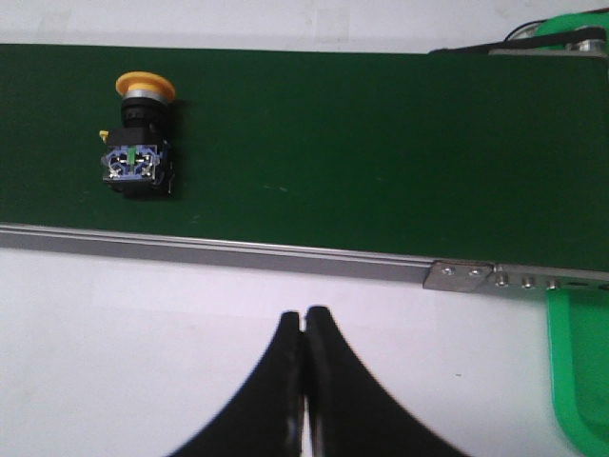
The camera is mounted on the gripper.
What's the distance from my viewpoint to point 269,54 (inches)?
That's 14 in.
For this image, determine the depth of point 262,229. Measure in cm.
Looks like 30 cm.
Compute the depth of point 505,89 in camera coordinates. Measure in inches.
Maybe 12 in.
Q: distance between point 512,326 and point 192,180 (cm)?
Best guess: 24 cm.
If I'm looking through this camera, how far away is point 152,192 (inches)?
That's 12 in.
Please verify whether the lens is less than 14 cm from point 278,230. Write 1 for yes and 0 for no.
0
